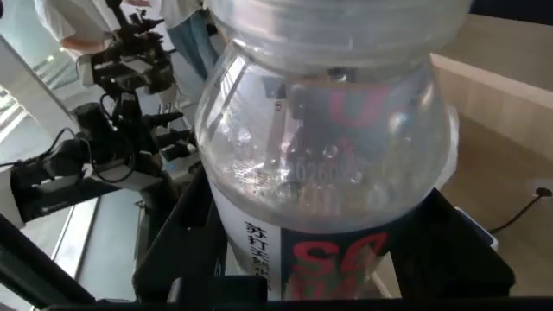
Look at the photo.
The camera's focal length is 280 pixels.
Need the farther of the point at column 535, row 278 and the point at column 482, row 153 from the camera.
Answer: point at column 482, row 153
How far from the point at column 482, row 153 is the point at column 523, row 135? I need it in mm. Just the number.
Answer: 98
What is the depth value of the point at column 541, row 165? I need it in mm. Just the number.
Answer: 622
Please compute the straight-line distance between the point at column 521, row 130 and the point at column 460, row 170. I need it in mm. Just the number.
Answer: 149
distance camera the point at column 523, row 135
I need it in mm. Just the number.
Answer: 629
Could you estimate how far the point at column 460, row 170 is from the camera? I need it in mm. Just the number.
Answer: 694
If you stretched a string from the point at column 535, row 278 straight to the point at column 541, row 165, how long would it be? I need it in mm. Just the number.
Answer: 275
